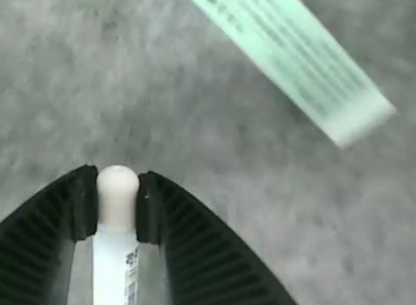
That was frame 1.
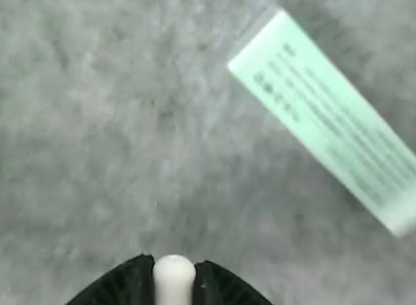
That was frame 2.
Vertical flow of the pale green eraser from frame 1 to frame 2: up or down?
Down
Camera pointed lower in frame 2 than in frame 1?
No
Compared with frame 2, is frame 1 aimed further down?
Yes
